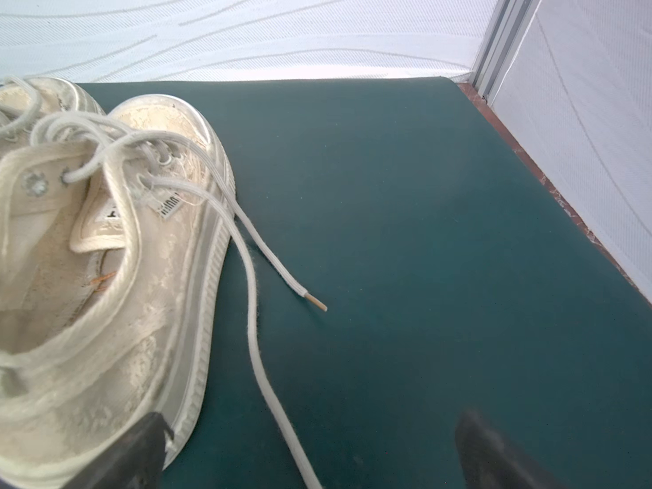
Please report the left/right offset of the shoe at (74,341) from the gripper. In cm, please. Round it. Left by 8 cm.
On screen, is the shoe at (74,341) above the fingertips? Yes.
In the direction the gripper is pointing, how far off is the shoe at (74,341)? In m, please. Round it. About 0.02 m.
